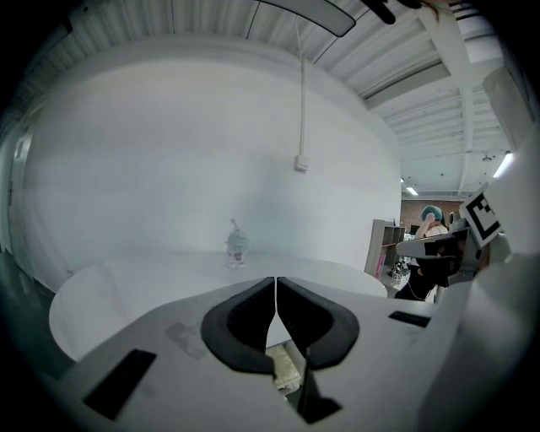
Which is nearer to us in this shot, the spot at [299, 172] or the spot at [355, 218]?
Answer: spot at [299, 172]
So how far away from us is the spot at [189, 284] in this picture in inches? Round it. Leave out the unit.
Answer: 13
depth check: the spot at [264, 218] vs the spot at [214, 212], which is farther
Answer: spot at [264, 218]
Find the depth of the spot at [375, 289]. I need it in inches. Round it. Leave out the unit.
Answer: 14
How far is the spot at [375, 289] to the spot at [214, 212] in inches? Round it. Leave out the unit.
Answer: 31
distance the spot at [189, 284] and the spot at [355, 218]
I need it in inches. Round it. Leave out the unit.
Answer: 48
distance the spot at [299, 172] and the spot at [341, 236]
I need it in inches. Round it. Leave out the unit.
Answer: 24
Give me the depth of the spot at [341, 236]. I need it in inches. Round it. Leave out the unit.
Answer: 37
